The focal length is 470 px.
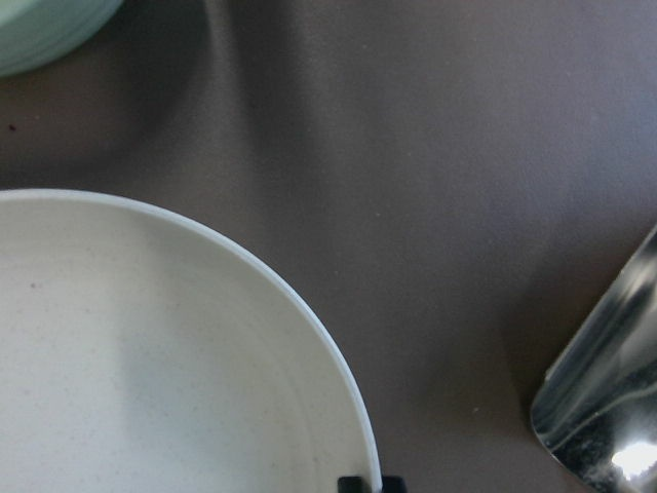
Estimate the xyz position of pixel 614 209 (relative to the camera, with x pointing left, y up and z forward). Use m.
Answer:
(-0.108, 0.014, 0.179)

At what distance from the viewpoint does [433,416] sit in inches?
6.71

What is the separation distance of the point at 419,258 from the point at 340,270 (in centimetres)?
3.0

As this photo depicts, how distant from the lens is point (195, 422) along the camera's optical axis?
16.9cm

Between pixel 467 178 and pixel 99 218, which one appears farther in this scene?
pixel 467 178

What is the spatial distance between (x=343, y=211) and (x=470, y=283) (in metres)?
0.05

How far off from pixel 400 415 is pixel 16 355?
136 millimetres

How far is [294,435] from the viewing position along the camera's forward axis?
0.17 m

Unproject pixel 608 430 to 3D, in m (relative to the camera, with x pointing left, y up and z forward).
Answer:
(-0.097, -0.065, 0.165)

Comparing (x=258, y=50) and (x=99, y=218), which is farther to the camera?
(x=258, y=50)

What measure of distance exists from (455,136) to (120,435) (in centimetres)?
16.3

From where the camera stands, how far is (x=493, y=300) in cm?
17.5

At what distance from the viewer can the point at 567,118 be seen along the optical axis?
0.18 metres

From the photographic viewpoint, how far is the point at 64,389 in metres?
0.17

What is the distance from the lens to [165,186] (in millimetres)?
174

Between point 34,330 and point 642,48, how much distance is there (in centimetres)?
25.1

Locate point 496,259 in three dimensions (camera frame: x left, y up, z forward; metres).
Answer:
(-0.062, -0.005, 0.176)

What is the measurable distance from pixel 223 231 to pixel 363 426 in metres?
0.08

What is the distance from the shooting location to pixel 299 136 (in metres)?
0.18

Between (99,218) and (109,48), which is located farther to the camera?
(109,48)

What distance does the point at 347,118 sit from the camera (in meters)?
0.18
